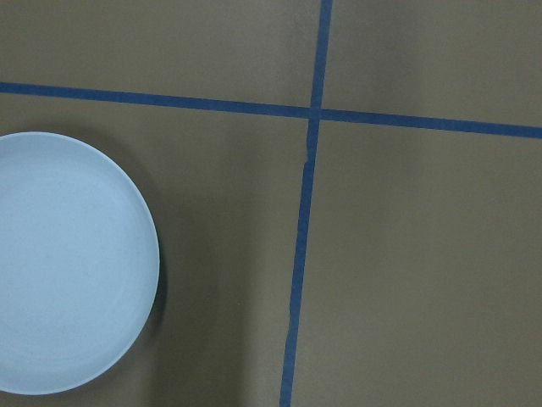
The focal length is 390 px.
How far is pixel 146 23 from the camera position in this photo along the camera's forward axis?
371mm

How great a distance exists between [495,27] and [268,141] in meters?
0.229

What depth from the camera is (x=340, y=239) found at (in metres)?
0.356

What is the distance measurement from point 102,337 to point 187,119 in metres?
0.214

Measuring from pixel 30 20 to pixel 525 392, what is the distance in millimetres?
573

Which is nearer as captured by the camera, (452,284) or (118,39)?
(452,284)

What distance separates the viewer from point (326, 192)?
35.8 cm

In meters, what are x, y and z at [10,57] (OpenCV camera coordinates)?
(-0.254, -0.141, 0.378)

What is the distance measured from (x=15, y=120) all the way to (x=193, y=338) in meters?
0.270

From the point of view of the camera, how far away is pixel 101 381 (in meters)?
0.366

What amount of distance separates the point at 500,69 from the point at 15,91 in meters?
0.454

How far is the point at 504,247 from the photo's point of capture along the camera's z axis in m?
0.348

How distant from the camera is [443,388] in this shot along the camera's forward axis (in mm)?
348

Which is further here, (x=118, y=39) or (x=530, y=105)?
(x=118, y=39)

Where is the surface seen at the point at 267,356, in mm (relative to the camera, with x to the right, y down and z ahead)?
(-4, 141, 357)

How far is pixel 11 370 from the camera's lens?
1.157 feet

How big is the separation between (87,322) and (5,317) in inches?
3.16

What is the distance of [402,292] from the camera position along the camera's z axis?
352mm

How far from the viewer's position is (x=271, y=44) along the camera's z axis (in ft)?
1.193

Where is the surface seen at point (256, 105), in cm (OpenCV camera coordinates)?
(-1.5, -9.0, 36.3)
